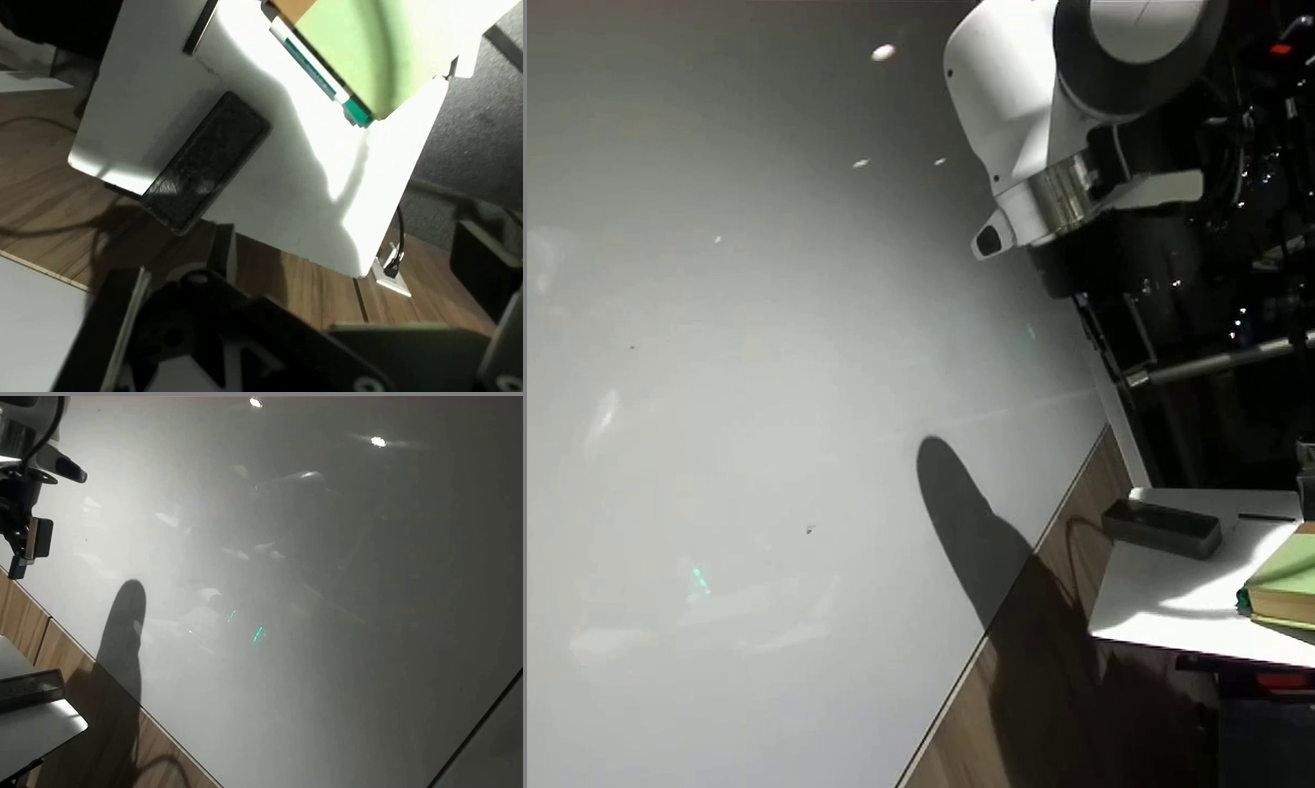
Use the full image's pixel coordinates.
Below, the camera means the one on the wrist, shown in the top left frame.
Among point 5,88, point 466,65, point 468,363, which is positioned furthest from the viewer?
point 5,88

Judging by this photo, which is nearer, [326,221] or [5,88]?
[326,221]

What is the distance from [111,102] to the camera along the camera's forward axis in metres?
0.380

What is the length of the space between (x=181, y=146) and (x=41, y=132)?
2.093 ft

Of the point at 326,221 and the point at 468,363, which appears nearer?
the point at 468,363

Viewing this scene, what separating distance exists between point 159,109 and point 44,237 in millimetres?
288

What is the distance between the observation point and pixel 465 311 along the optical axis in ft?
3.015

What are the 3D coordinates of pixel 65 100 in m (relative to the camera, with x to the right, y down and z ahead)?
(-0.559, -0.276, 1.167)

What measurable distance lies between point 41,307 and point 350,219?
13.66 inches

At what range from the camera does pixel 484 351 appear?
7.7 cm

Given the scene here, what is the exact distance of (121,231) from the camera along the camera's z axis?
0.626 metres

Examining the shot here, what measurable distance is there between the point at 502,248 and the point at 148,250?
0.544 meters

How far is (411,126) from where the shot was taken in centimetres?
35.3

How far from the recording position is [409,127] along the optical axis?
0.354 meters

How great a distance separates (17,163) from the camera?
27.66 inches

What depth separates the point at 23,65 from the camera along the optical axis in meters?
1.412

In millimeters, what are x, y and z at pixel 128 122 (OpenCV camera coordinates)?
(-125, -69, 381)
